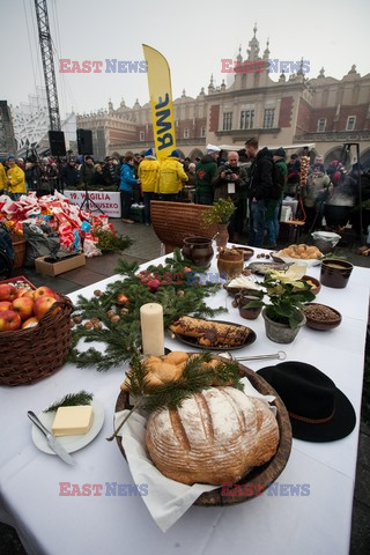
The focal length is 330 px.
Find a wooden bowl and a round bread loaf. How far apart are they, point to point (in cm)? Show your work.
Wooden bowl: at (257, 473), depth ≈ 76.2 cm
Round bread loaf: at (212, 437), depth ≈ 72.6 cm
Difference in the image plane ≈ 14.6 cm
Depth difference = 76.2 - 72.6 = 3.6 cm
Straight-line distance = √(difference in the image plane² + depth difference²) = √(14.6² + 3.6²) = 15.0 cm
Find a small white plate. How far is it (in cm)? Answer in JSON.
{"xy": [68, 439], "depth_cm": 92.0}
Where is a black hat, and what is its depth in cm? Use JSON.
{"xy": [311, 401], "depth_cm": 94.7}
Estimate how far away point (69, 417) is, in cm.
94.2
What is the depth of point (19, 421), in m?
1.00
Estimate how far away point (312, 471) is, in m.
0.86
